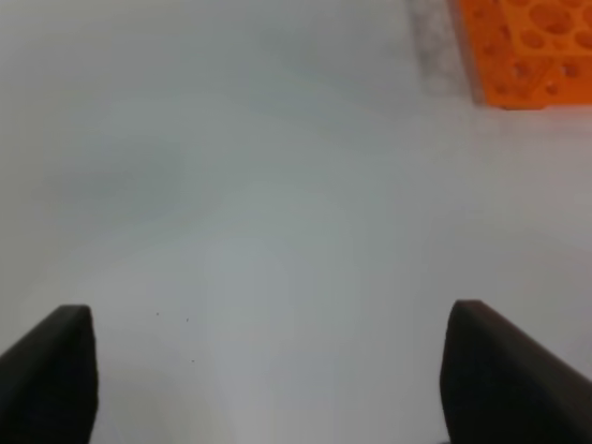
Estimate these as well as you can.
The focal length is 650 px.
How far laterally do the gripper fingers have to travel to be aligned with the rack at <533, 26>?
right: 17.1 cm

In its own camera frame, must the tool tip rise or drop to point straight at the rack at <533, 26>?
up

How much more forward travel do the fingers need to be level with the rack at <533, 26>?
approx. 31.1 cm

